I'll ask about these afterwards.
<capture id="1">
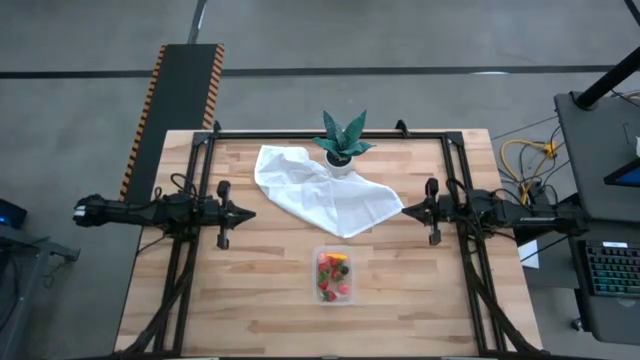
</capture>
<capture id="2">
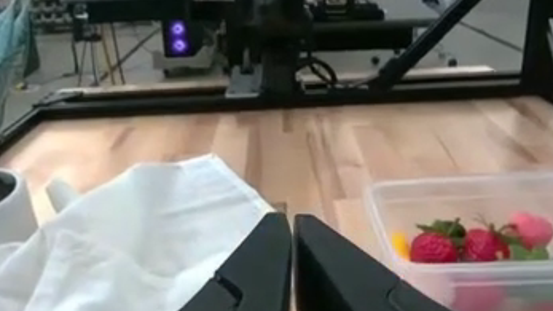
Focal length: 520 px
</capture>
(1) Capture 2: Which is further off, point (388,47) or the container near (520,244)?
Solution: point (388,47)
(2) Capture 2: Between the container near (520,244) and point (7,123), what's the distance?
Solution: 65 centimetres
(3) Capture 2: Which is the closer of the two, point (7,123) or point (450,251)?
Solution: point (450,251)
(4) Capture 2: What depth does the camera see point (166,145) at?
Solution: 64 centimetres
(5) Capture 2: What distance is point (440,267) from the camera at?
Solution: 33 centimetres
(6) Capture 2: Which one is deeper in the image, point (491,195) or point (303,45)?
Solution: point (303,45)
